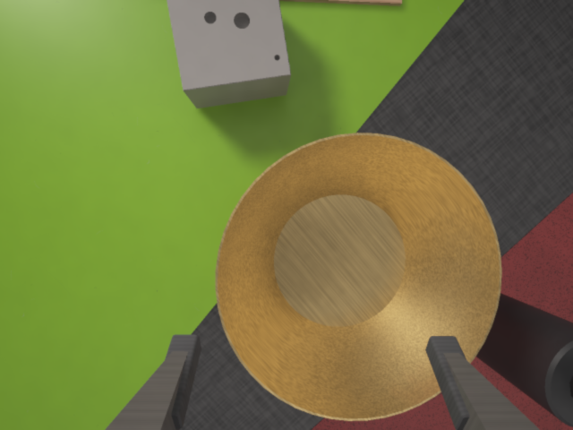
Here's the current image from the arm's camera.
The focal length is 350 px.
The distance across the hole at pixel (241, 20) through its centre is 0.012 m.
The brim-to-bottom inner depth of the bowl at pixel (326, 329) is 0.070 m.
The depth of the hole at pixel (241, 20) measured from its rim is 0.006 m.
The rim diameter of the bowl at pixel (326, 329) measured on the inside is 0.200 m.
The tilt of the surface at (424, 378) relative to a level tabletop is 64 degrees.
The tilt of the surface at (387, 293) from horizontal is 0 degrees.
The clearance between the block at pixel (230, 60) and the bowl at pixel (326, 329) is 0.058 m.
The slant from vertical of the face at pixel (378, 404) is 22 degrees.
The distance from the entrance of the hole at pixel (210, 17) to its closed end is 0.005 m.
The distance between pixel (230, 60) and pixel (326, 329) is 0.234 m.
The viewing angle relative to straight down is 5 degrees.
